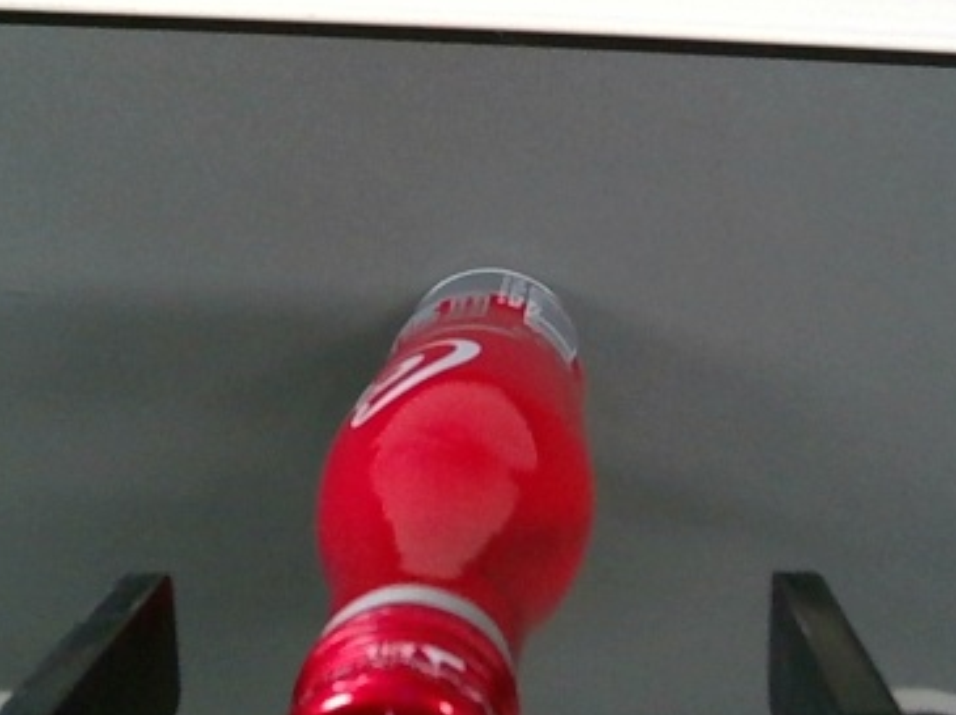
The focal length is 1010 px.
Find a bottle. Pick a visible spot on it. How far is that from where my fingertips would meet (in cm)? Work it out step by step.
Where the fingertips would meet: at (461, 592), depth ≈ 15.5 cm
Bottle: at (457, 491), depth ≈ 16.2 cm
Ahead = object depth - fingertip depth = 16.2 - 15.5 = 0.7 cm
Right of the fingertips ≈ -0.1 cm
Down from the fingertips ≈ -1.4 cm
Straight-line distance = √(ahead² + right² + down²) = √(0.7² + (-0.1)² + (-1.4)²) = 1.6 cm
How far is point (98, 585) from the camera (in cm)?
30.1
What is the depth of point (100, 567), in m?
0.30
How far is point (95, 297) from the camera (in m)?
0.29
